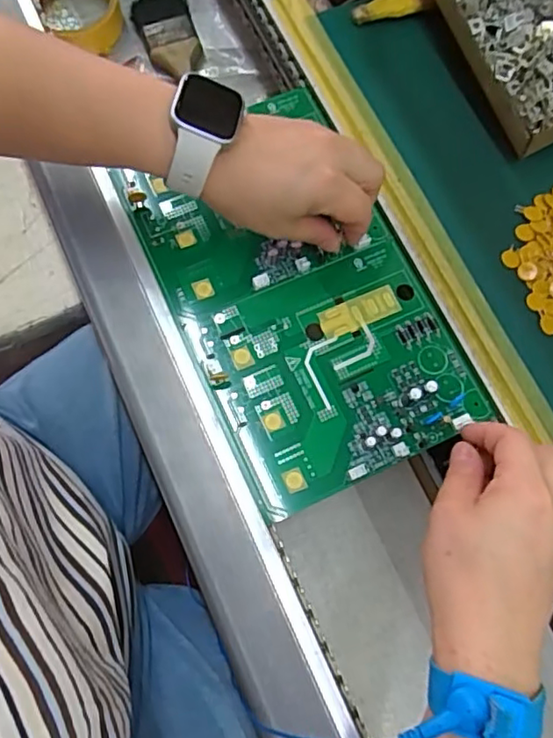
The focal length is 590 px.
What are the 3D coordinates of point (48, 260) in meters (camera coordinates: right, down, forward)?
(-0.246, -0.117, 0.638)

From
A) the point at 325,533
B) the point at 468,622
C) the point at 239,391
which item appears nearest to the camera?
the point at 468,622

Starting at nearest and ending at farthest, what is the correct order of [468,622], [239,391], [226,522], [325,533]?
[468,622] < [226,522] < [239,391] < [325,533]

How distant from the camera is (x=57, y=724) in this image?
253mm

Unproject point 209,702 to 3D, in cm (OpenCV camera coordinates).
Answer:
(-5.2, 25.8, 45.6)

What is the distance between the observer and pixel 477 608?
260 mm

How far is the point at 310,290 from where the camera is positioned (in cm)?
40.2

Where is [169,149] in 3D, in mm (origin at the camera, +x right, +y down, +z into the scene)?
(-58, -118, 318)

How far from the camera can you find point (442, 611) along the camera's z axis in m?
0.27

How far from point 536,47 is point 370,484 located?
338 millimetres

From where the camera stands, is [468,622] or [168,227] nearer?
[468,622]

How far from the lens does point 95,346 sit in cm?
56.5

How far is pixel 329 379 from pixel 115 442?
23.7cm

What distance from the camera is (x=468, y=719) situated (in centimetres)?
23.5

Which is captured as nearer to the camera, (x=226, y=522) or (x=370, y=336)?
(x=226, y=522)

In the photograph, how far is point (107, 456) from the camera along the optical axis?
52.1 centimetres

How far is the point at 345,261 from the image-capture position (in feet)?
1.34

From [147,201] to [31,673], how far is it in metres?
0.29

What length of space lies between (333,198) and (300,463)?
160 millimetres

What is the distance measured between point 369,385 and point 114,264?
0.19 m

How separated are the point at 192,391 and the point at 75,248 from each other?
0.12 metres

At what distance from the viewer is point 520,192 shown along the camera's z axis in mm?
420

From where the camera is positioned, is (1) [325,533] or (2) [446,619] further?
(1) [325,533]
